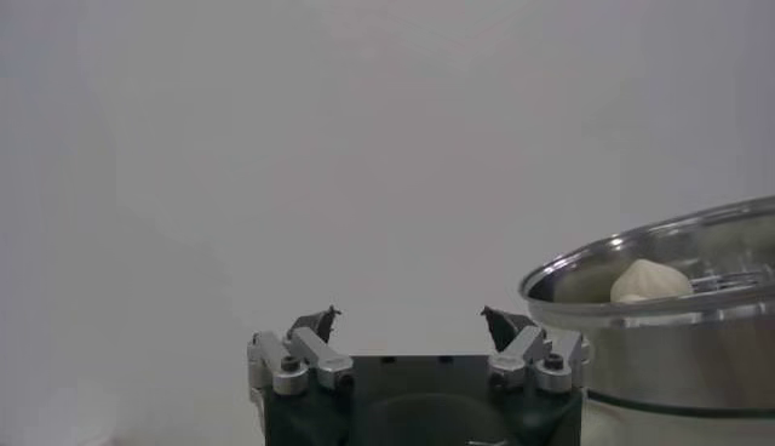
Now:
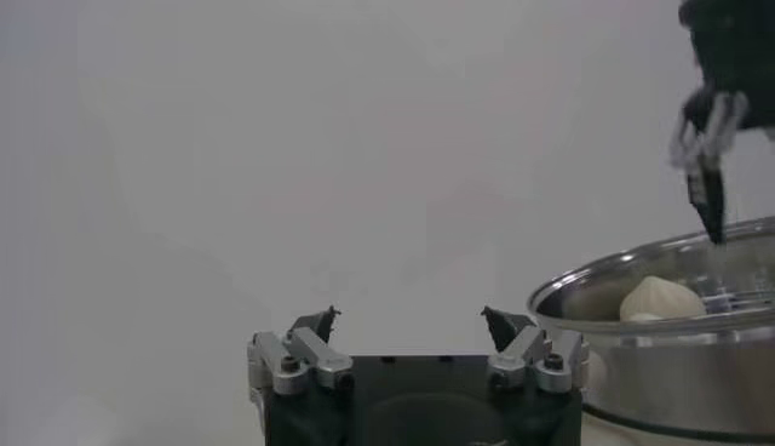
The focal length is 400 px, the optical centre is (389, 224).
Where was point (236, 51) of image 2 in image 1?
[223, 36]
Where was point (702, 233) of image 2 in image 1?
[691, 216]
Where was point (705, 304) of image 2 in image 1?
[693, 286]
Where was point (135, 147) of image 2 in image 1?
[121, 135]
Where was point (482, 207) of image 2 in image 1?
[474, 194]
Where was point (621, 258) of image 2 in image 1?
[612, 242]
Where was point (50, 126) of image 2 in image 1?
[32, 115]
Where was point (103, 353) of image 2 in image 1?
[94, 344]
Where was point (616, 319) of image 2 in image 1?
[606, 301]
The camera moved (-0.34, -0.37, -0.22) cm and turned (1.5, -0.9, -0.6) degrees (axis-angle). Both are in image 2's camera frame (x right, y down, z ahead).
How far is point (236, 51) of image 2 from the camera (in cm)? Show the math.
Same point in image 1: (223, 36)
Lens distortion: small
With the camera's turn undone = (223, 36) rotated by (-1.5, 0.9, 0.6) degrees = (234, 48)
Parallax in y = 48 − 51 = -3 px, too small to triangulate
Depth ≈ 62.6 cm
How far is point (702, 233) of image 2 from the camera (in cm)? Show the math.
Same point in image 1: (691, 216)
Lens distortion: small
With the camera's turn undone = (691, 216) rotated by (-1.5, 0.9, 0.6) degrees = (701, 230)
Parallax in y = 230 − 233 = -3 px, too small to triangulate
Depth ≈ 42.6 cm
